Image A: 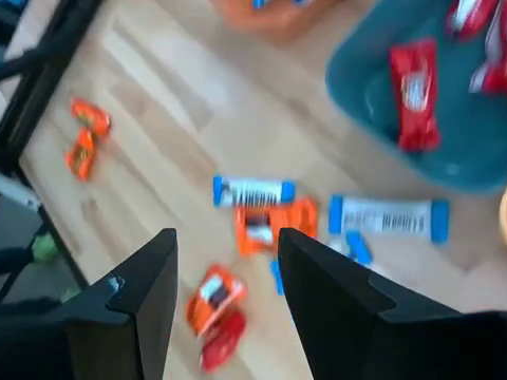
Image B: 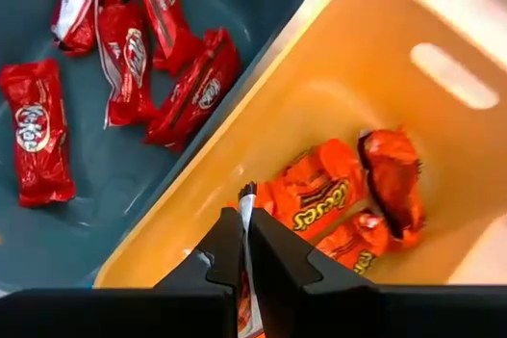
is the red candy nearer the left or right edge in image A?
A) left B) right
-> B
